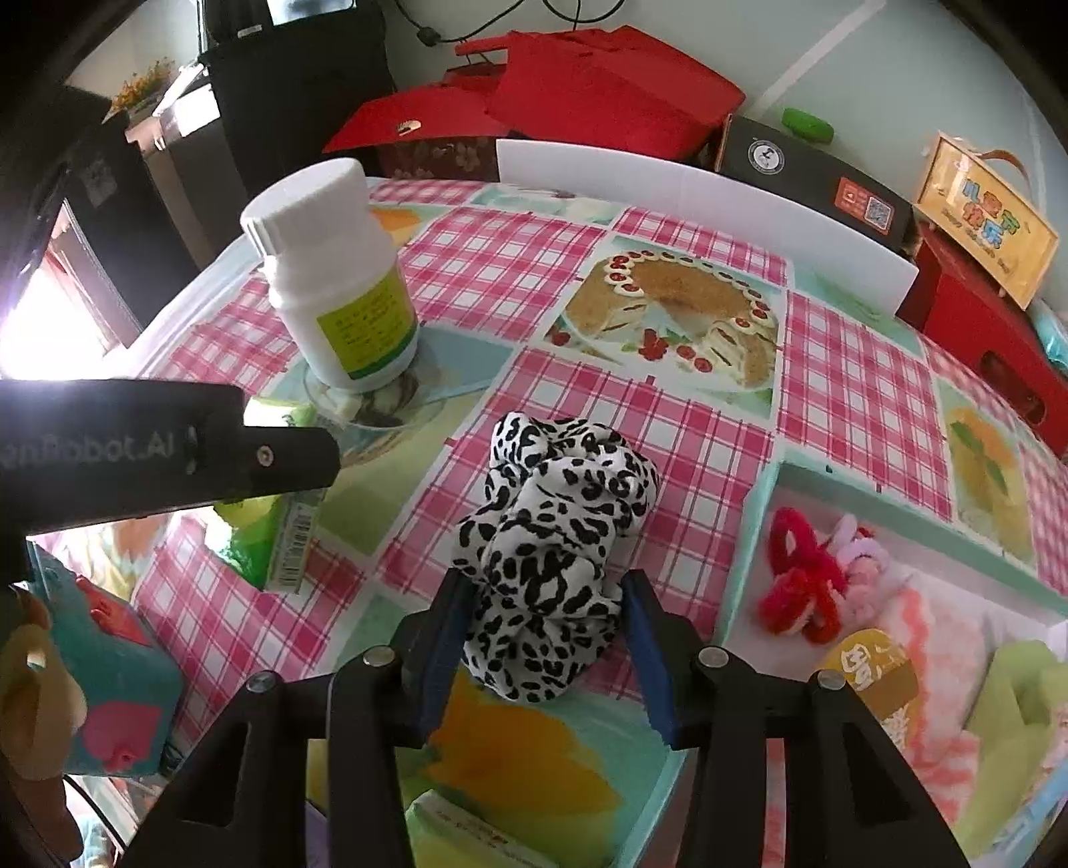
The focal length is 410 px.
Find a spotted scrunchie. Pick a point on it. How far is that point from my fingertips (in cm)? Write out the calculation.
Where the fingertips would meet: at (544, 584), depth ≈ 12.9 cm
Spotted scrunchie: at (569, 486), depth ≈ 11.5 cm
Ahead = object depth - fingertip depth = 11.5 - 12.9 = -1.4 cm
Right of the fingertips ≈ 0.7 cm
Down from the fingertips ≈ -3.2 cm
Straight-line distance = sqrt(ahead^2 + right^2 + down^2) = sqrt((-1.4)^2 + 0.7^2 + (-3.2)^2) = 3.6 cm
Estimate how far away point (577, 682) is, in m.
0.116
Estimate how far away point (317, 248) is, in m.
0.113
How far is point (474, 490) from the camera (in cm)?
15.3
